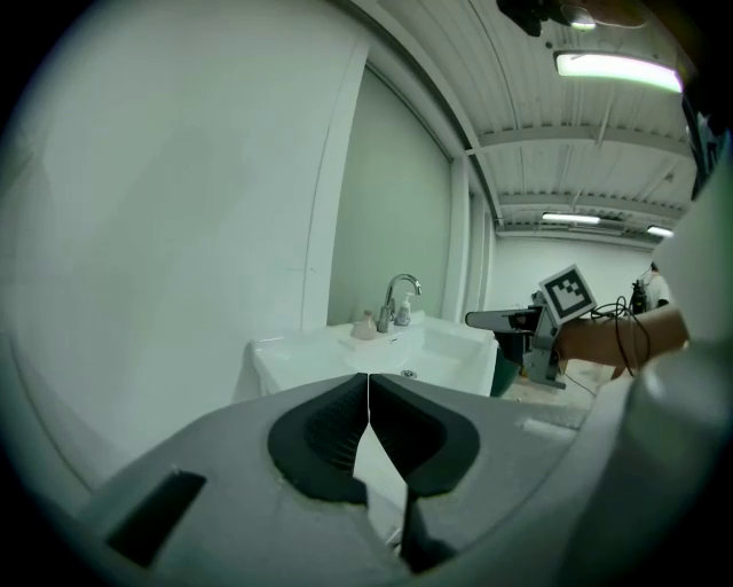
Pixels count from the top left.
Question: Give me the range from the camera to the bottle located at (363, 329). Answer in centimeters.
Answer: 64.1 centimeters, roughly.

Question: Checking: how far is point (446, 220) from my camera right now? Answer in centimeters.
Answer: Approximately 172.0 centimeters.

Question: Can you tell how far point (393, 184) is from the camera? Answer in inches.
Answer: 39.4 inches from the camera.

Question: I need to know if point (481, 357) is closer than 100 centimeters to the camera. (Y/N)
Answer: Y

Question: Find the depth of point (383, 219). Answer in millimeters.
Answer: Point (383, 219) sits about 967 millimeters away.

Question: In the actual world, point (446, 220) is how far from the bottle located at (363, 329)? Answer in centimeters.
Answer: ~166.4 centimeters

